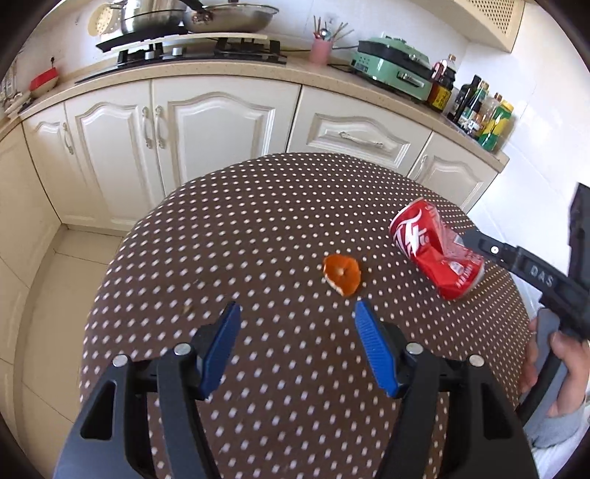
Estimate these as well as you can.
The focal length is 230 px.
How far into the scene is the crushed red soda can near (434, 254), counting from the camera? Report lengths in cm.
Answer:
17.5 cm.
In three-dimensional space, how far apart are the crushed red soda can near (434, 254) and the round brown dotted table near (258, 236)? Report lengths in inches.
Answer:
6.2 in.
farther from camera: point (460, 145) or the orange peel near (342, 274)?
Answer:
Point (460, 145).
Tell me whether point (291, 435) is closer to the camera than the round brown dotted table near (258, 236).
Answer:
Yes.
